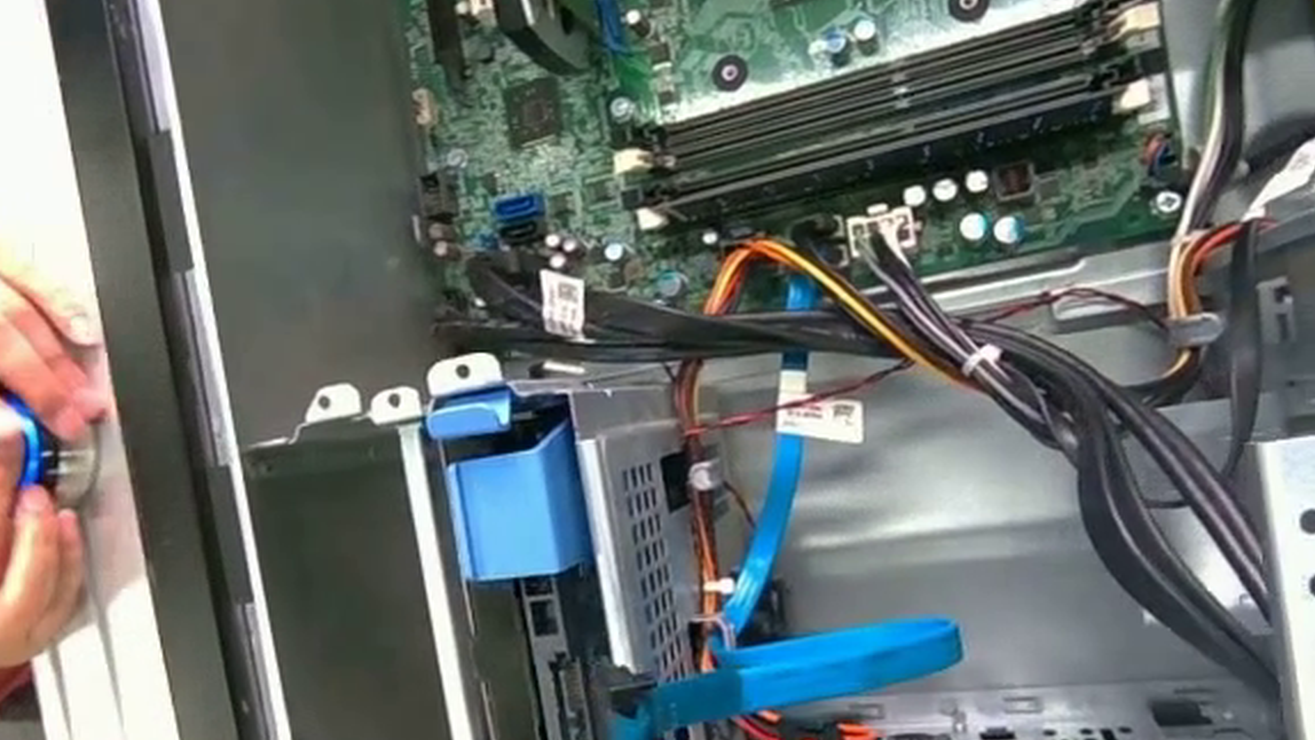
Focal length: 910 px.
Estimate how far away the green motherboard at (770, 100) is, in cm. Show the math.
Actual span ≈ 24.6 cm
Edge pixels: (415, 100), (1167, 100)
Apparent span = 1167 - 415 = 752 px
Distance from the camera = focal length × actual span / apparent span = 910 × 24.6 / 752 = 29.8 cm
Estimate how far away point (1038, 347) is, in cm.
23.1
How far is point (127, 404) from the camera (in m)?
0.205
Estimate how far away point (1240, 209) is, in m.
0.258
